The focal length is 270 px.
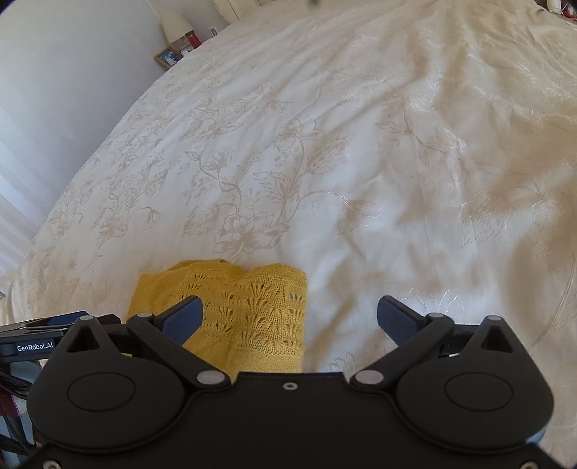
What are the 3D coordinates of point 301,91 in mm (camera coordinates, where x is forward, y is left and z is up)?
(399, -16, 241)

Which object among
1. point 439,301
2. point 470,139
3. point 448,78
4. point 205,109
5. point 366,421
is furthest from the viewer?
point 205,109

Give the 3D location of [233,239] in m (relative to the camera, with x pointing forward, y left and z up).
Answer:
(0.287, 0.064, -0.003)

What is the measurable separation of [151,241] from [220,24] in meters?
1.873

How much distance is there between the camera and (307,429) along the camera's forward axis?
4.2 cm

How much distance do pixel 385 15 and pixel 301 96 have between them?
503mm

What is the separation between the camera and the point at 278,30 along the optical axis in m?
0.708

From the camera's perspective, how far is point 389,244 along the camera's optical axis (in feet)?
0.711

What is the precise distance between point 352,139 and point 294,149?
0.251ft

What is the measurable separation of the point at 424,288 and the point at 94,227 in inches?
23.12

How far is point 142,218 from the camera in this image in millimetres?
394

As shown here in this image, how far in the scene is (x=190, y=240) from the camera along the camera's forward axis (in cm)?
31.5

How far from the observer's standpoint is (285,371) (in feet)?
0.569

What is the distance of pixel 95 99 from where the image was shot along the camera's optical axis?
1155 millimetres

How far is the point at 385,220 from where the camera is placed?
0.228m

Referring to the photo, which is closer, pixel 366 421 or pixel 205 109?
pixel 366 421

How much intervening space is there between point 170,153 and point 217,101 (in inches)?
6.30

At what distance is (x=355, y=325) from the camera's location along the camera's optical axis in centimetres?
19.0

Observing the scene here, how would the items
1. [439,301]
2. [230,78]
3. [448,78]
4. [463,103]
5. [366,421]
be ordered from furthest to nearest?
[230,78], [448,78], [463,103], [439,301], [366,421]

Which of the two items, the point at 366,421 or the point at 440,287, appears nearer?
the point at 366,421

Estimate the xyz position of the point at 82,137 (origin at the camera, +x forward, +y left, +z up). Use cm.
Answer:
(114.5, 123.8, 58.7)

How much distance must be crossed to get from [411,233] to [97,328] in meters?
0.223

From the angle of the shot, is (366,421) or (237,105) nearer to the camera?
(366,421)
